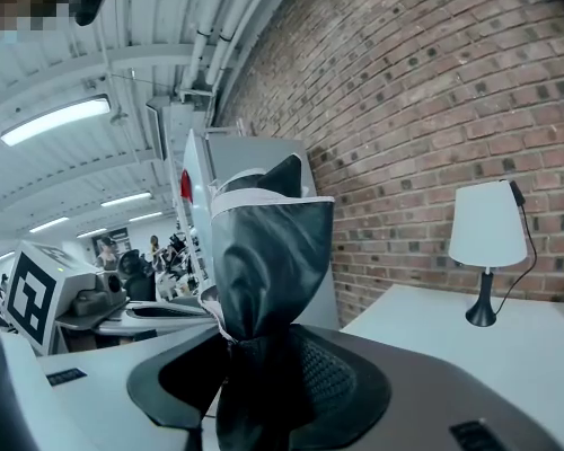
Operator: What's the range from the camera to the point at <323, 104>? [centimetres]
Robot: About 76.6cm
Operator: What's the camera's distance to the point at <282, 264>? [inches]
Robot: About 3.3in
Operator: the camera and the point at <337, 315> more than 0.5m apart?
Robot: Yes
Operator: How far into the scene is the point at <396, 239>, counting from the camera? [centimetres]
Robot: About 64.0cm
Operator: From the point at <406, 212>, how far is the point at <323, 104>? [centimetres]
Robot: About 63.3cm
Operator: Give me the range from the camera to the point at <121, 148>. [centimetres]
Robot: About 201.0cm
